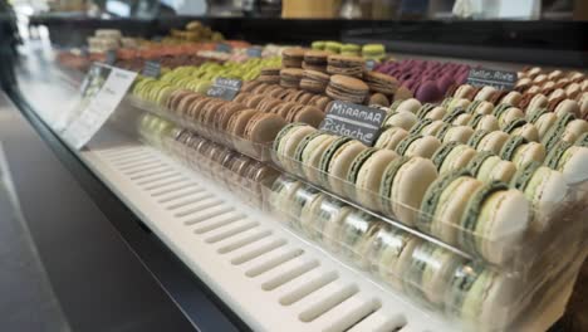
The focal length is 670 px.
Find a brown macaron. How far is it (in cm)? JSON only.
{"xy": [263, 127], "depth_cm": 58.7}
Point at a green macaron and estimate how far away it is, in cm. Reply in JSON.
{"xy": [475, 215], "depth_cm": 41.3}
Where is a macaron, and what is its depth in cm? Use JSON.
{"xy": [494, 221], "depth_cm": 40.3}
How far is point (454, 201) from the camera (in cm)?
42.5
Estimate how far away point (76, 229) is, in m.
0.553
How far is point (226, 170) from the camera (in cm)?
62.6
